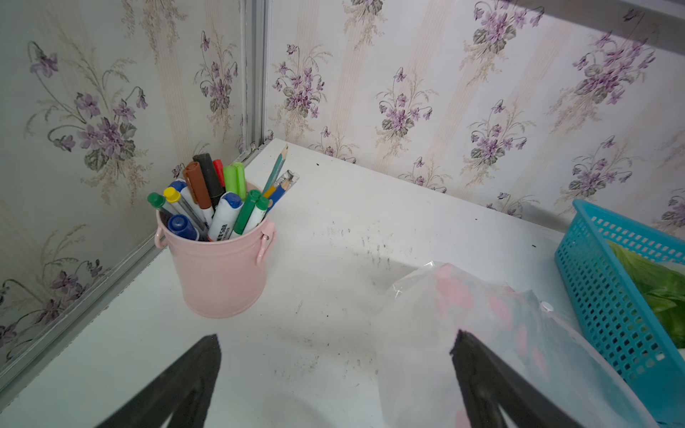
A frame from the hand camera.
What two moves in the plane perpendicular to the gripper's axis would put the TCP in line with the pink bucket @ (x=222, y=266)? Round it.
Left: 10cm, down: 5cm.
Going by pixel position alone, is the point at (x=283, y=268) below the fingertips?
No.
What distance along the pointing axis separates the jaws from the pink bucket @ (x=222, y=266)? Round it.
Roughly 11cm.
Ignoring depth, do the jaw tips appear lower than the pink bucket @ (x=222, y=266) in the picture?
Yes.
